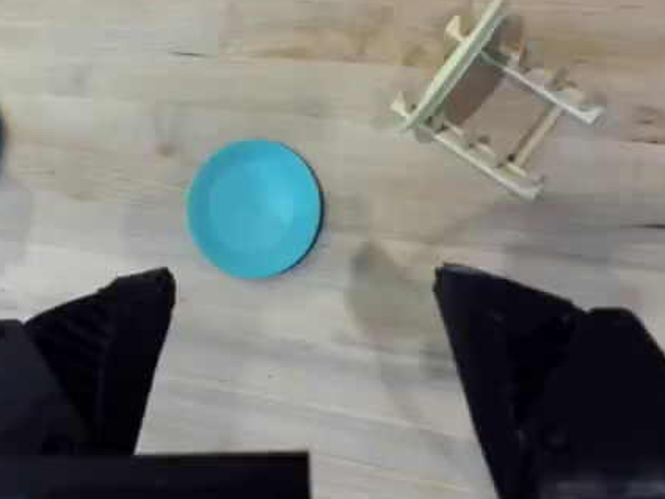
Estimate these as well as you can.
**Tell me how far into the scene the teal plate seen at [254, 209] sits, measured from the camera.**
47.3 cm

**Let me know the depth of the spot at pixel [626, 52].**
42.5 cm

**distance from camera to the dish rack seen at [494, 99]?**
44.1 cm

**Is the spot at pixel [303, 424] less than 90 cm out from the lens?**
yes

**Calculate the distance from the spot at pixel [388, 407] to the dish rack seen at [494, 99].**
25.3 cm

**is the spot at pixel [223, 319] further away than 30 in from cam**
no

